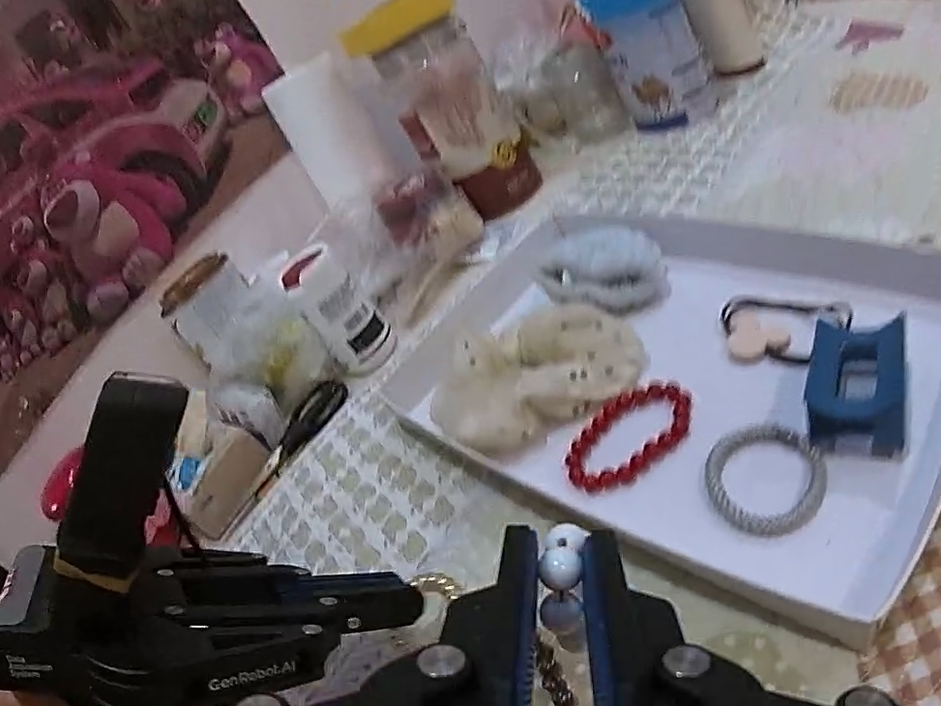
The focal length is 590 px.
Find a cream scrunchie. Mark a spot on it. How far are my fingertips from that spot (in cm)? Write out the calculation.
Where the fingertips would meet: pixel (553, 556), depth ≈ 12.9 cm
Cream scrunchie: pixel (568, 357), depth ≈ 34.5 cm
Forward = object depth - fingertip depth = 34.5 - 12.9 = 21.6 cm
Right of the fingertips ≈ 1.0 cm
Down from the fingertips ≈ -5.7 cm
Distance = √(forward² + right² + down²) = √(21.6² + 1.0² + (-5.7)²) = 22.4 cm
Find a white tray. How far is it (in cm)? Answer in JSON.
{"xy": [837, 571], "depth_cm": 21.9}
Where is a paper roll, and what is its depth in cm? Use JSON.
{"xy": [342, 143], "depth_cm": 53.0}
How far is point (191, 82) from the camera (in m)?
0.448
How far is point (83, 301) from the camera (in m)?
0.416
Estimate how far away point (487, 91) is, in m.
0.532
